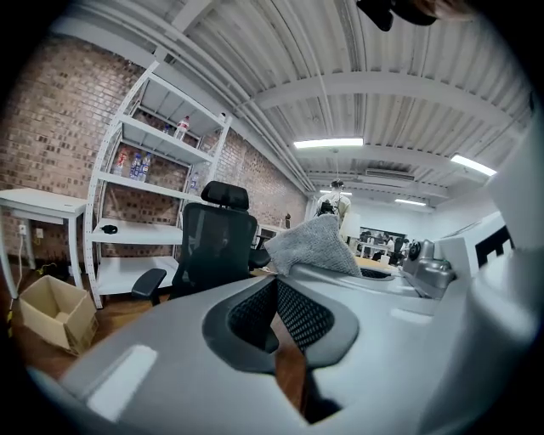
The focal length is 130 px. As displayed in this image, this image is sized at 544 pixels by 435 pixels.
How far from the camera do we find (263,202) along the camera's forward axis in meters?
3.25

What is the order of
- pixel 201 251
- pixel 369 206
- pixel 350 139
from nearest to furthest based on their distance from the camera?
pixel 201 251, pixel 350 139, pixel 369 206

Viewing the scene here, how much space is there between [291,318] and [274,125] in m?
3.26

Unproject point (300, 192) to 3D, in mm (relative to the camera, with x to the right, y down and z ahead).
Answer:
(1264, -982, 5649)

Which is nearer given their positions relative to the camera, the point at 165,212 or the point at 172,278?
the point at 172,278

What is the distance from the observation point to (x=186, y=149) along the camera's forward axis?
93.2cm

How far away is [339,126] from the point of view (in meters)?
2.13

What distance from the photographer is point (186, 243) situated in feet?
2.28

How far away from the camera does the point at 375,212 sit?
4605 mm

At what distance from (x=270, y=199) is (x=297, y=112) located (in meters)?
2.19

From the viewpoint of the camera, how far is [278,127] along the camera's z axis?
8.657 ft

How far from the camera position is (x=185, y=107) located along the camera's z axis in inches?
35.37

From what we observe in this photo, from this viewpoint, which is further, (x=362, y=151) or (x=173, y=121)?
(x=362, y=151)

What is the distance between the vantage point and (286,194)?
14.353 feet

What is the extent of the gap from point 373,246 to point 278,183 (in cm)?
343.3

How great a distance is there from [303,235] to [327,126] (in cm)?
298.5

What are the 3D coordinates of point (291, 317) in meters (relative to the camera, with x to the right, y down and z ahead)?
(0.015, 0.079, 0.081)

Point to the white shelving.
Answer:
(136,181)
